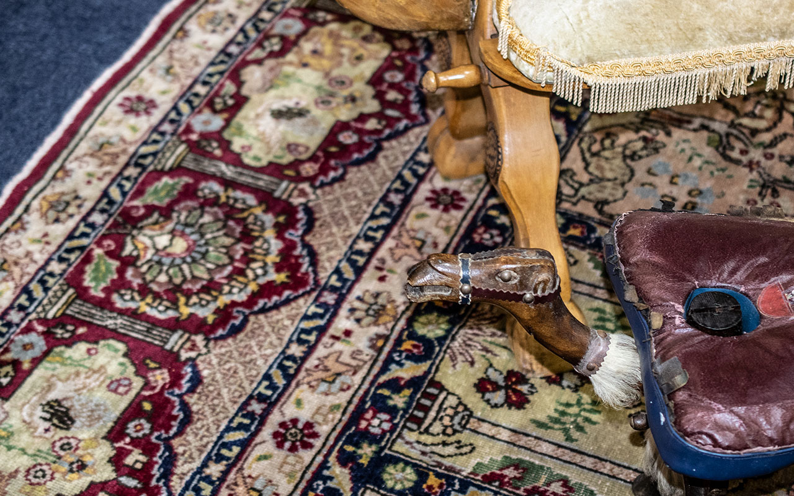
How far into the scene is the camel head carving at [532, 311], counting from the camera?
That's 139 cm.
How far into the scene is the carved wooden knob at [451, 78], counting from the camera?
That's 159 cm.
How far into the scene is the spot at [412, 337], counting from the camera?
That's 174 cm.
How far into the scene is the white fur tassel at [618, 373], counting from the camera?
That's 142 cm.
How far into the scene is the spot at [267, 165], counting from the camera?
That's 198 cm.
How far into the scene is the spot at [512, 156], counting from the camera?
That's 161 cm.
